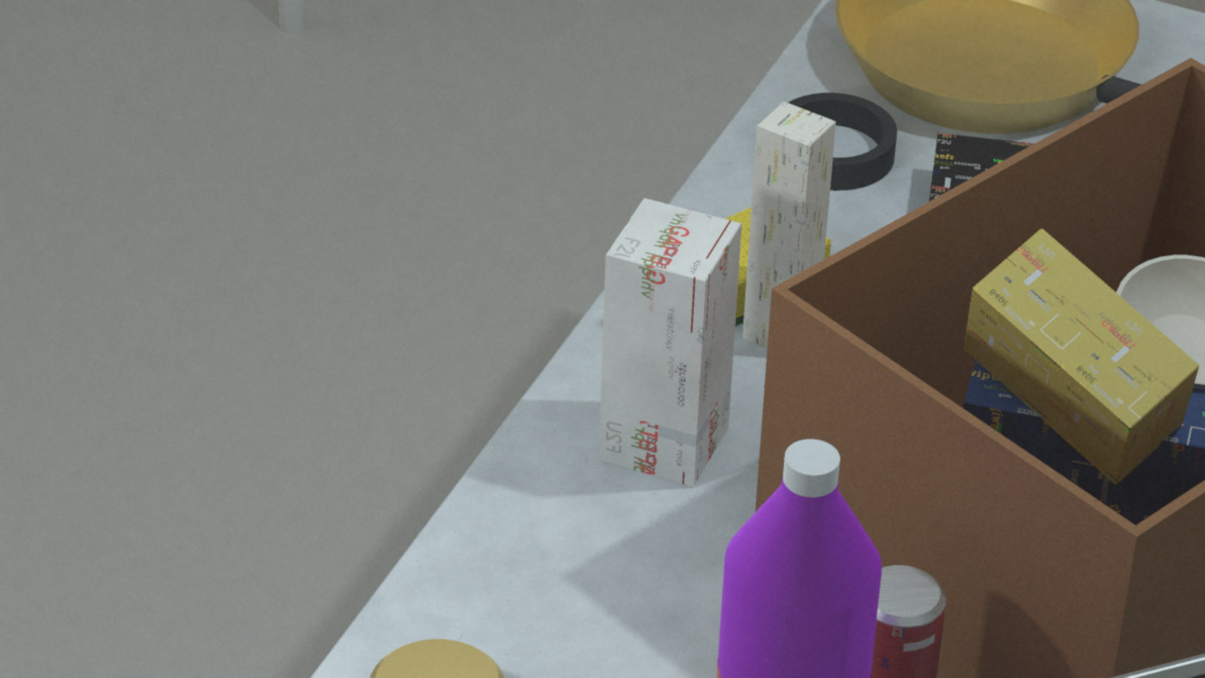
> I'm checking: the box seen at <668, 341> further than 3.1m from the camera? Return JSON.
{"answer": false}
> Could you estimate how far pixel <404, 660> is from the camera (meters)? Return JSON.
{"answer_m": 2.09}
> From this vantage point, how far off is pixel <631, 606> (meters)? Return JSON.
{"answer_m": 2.18}
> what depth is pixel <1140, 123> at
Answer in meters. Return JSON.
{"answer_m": 2.29}
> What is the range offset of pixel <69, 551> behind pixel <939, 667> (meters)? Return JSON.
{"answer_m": 1.10}
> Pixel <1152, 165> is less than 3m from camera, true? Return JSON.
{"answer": true}
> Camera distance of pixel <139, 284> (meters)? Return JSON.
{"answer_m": 3.54}
